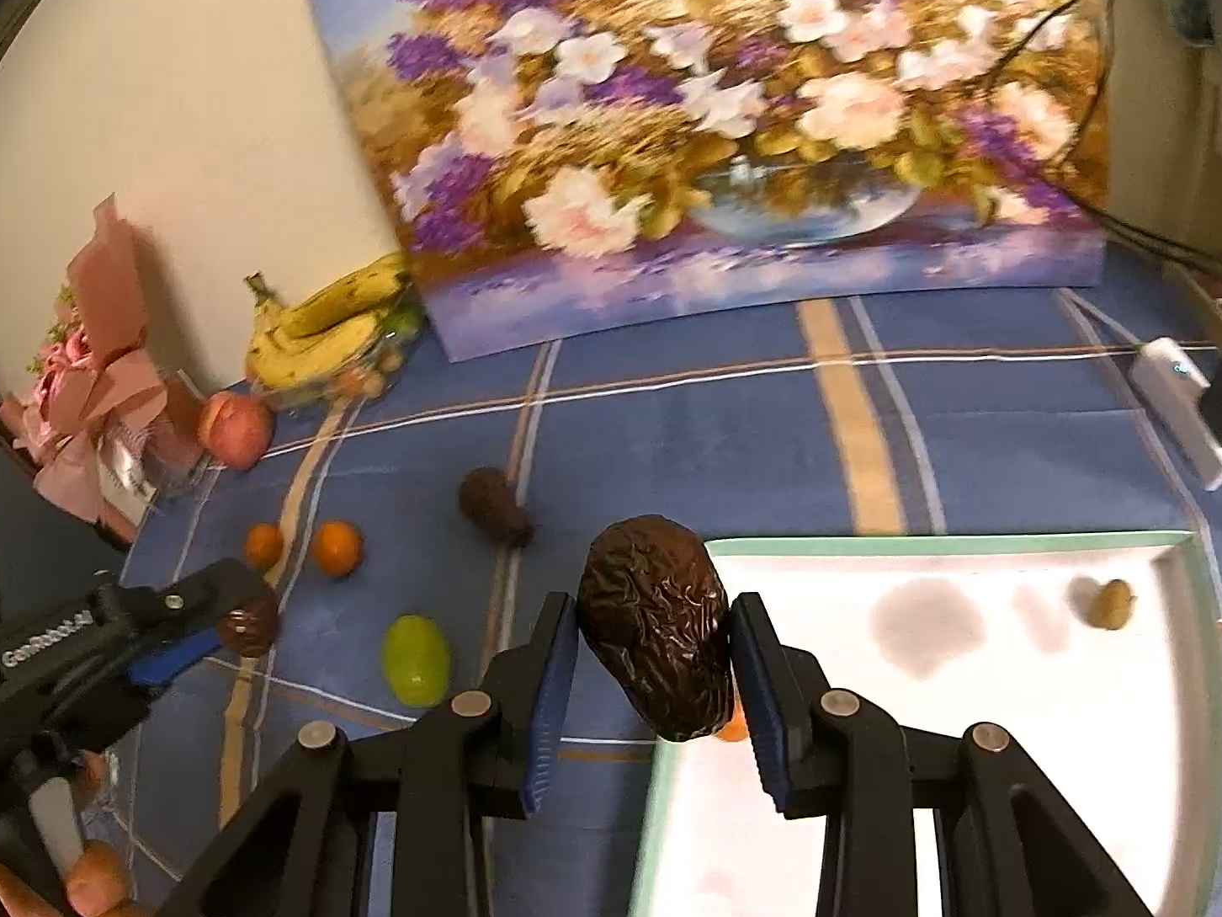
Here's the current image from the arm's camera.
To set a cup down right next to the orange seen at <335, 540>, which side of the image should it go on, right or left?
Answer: Left
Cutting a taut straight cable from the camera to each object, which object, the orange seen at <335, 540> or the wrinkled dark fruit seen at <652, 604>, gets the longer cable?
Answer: The orange
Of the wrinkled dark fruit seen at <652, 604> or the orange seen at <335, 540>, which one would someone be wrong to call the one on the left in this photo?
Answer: The wrinkled dark fruit
